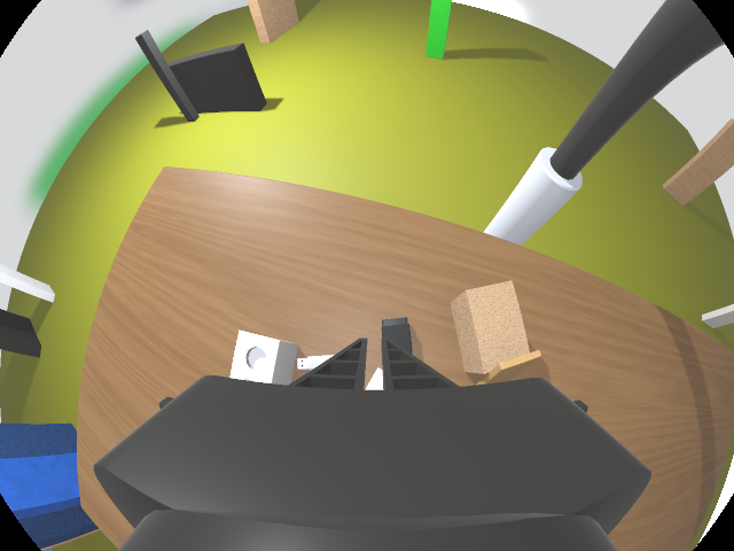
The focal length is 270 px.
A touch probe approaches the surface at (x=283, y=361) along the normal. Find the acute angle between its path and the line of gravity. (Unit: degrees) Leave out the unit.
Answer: 90
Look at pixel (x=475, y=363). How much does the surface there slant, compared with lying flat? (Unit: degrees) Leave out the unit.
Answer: 90
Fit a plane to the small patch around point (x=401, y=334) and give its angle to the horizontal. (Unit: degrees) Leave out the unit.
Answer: 0
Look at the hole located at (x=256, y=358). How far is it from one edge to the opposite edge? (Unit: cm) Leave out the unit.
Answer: 2.2
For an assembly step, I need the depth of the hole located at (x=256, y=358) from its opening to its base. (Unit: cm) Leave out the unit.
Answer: 0.6
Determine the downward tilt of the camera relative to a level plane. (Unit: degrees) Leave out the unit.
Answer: 72
